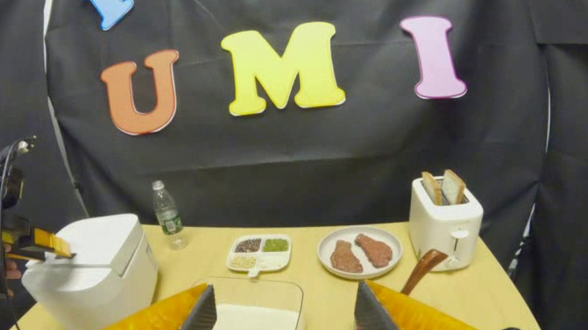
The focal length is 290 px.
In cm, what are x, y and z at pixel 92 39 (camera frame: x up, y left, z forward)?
(51.0, 68.4, 69.7)

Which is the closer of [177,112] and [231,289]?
[231,289]

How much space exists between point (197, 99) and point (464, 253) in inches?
32.94

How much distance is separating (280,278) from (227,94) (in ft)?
1.943

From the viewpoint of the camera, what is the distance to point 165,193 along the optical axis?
0.680 m

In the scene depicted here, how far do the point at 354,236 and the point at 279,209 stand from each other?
10.94 inches

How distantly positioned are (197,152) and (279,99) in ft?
1.017

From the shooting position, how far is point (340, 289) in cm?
50.2

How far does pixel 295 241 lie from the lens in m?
0.694

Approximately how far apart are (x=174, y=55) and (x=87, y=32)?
0.379 m

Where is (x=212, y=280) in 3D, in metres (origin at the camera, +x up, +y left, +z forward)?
(-0.287, 0.178, 0.558)

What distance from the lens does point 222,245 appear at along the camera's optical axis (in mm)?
711

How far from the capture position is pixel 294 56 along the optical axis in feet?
2.537

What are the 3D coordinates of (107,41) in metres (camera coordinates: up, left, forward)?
(0.489, 0.620, 0.721)

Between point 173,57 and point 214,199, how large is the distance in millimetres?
537

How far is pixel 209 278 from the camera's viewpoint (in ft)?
1.855

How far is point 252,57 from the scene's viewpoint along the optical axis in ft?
2.562

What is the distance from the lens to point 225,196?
0.869 meters

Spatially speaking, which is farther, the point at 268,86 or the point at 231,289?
the point at 268,86

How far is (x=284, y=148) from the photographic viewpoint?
0.824 meters

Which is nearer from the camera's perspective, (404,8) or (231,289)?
(231,289)
